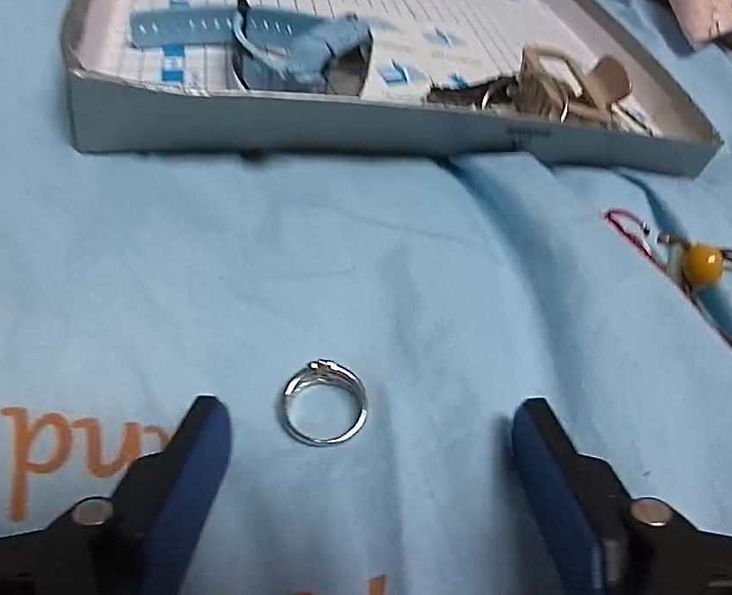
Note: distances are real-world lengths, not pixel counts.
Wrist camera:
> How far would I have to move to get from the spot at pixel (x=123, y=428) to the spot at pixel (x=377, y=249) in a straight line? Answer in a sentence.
The segment joining the spot at pixel (x=123, y=428) and the spot at pixel (x=377, y=249) has a length of 9.5 centimetres.
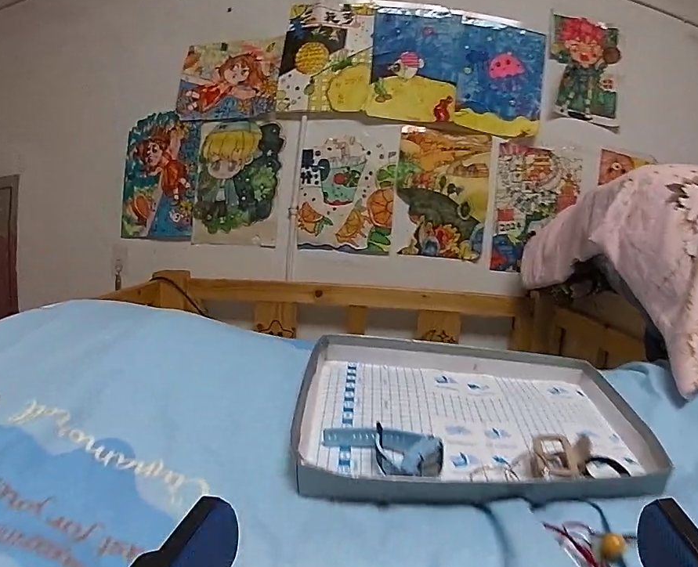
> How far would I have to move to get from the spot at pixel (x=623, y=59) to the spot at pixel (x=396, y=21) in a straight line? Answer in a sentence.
The segment joining the spot at pixel (x=623, y=59) and the spot at pixel (x=396, y=21) has a length of 69.9 centimetres.
